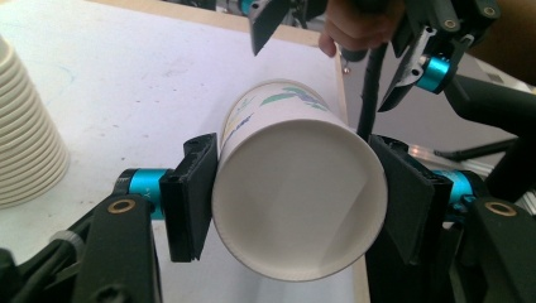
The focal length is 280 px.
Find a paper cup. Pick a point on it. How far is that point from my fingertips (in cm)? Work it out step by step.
Where the fingertips would meet: at (291, 169), depth ~ 11.4 cm
Paper cup: at (300, 191), depth ~ 8.2 cm
Ahead = object depth - fingertip depth = 8.2 - 11.4 = -3.2 cm
Right of the fingertips ~ 0.0 cm
Down from the fingertips ~ 0.4 cm
Distance = sqrt(ahead**2 + right**2 + down**2) = sqrt((-3.2)**2 + 0.0**2 + 0.4**2) = 3.2 cm
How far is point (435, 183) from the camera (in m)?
0.070
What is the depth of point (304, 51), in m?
0.443
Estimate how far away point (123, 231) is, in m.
0.058
